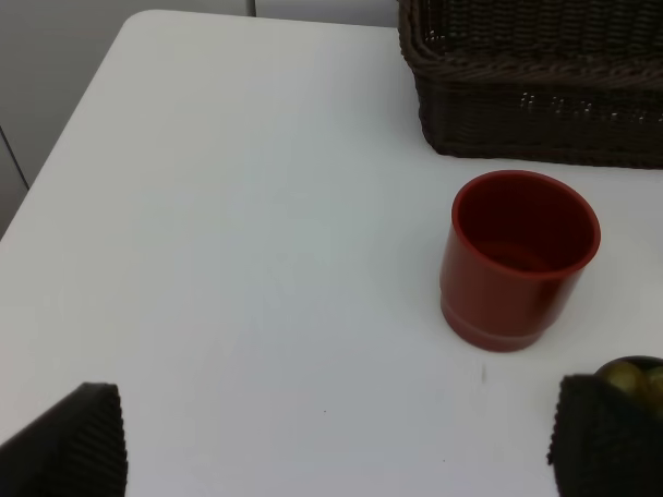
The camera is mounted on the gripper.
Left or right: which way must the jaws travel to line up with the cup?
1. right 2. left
1.
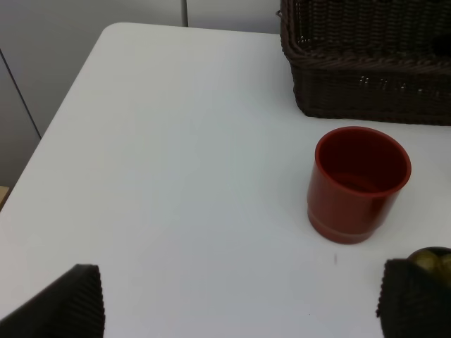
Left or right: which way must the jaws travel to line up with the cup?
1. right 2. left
1.
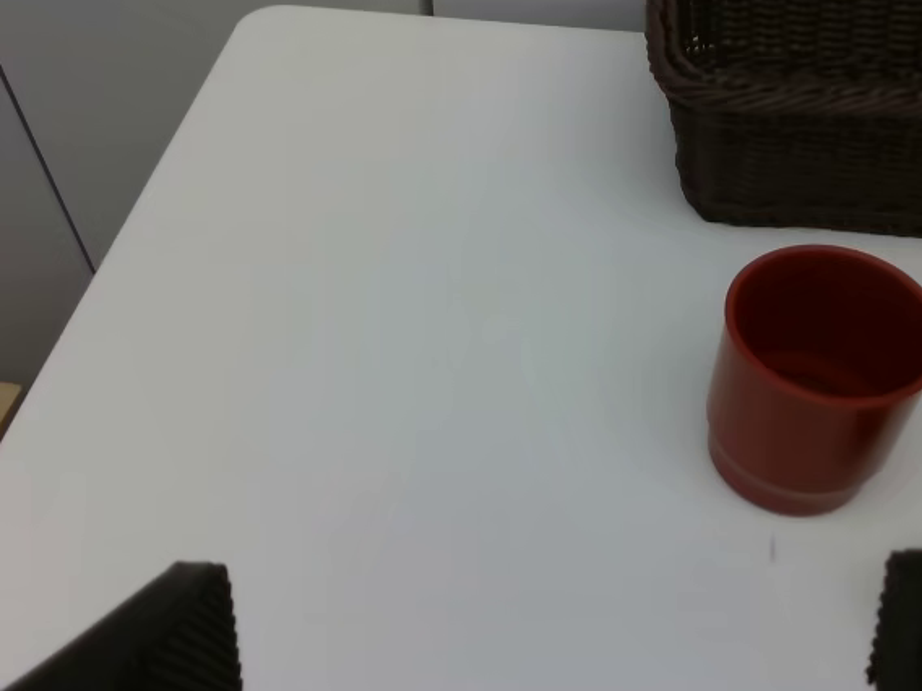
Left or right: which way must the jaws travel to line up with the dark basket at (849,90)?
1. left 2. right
2.
